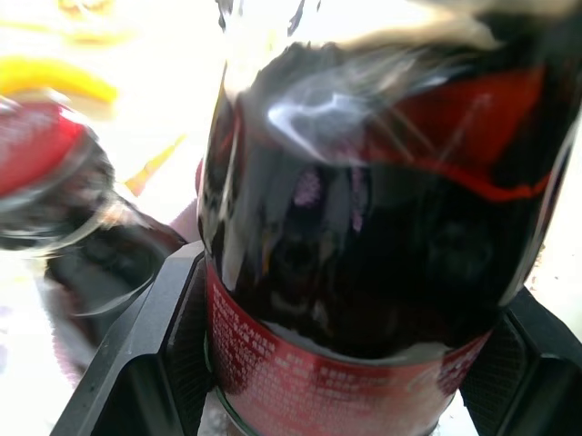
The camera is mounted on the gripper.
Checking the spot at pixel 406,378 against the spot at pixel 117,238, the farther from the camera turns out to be the spot at pixel 117,238.
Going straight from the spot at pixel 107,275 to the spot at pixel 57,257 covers 1.1 cm.
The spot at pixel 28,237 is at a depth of 6.4 cm.
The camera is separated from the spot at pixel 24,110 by 6.4 cm.
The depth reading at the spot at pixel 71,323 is 8.5 cm.
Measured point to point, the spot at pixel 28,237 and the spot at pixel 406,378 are 7.0 cm apart.
